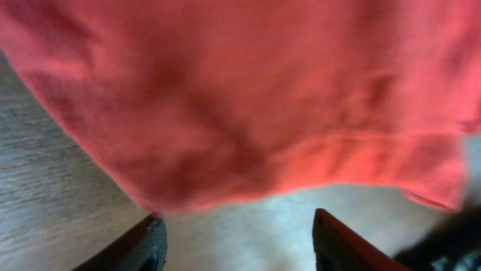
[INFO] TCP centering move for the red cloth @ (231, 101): left: 0.3 cm, up: 4.0 cm
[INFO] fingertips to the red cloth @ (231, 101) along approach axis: 3.0 cm
